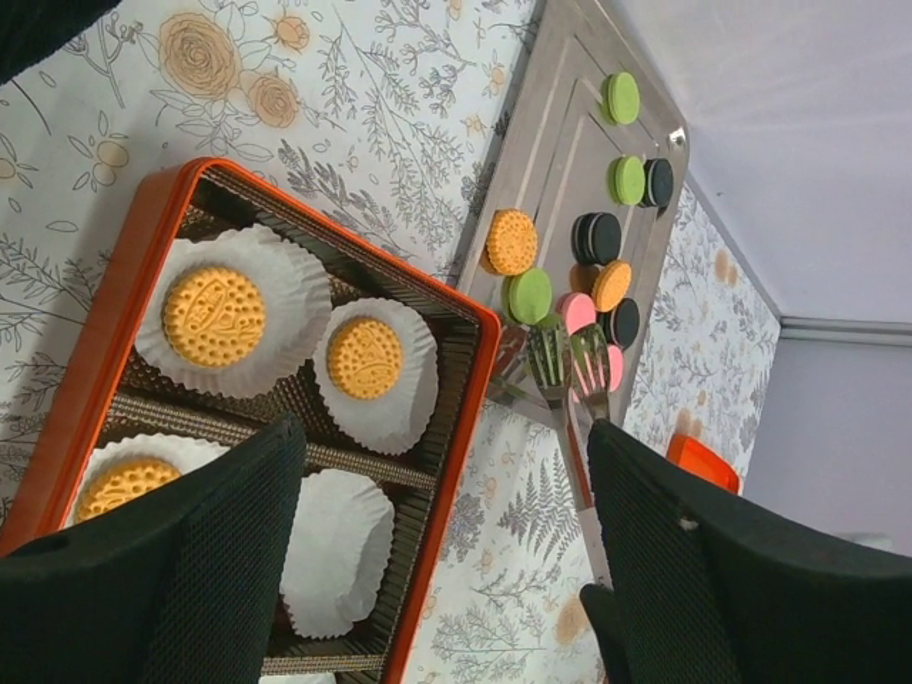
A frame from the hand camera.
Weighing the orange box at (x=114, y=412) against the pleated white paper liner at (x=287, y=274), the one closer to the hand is the orange box.
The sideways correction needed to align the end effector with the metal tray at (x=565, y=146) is 3.6 inches right.
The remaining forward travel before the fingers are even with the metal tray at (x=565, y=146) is 14.5 inches.
